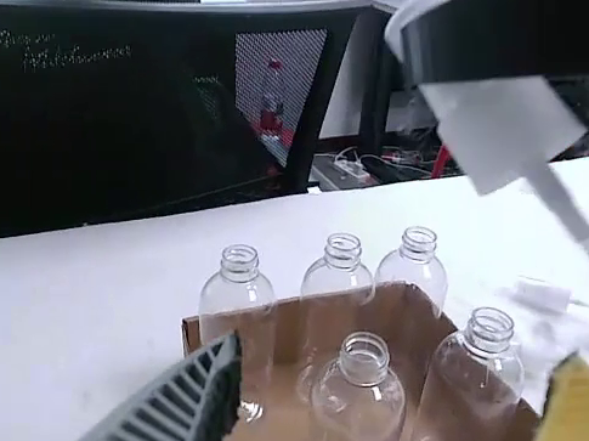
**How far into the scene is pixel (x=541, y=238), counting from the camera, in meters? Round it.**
~0.52 meters

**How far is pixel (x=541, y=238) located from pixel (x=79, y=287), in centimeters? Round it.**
~41 centimeters

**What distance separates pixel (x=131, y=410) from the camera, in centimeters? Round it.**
~9 centimeters

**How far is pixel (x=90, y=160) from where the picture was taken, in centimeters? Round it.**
~62 centimeters

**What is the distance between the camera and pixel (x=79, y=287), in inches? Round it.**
~17 inches

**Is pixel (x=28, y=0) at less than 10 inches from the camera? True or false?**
false

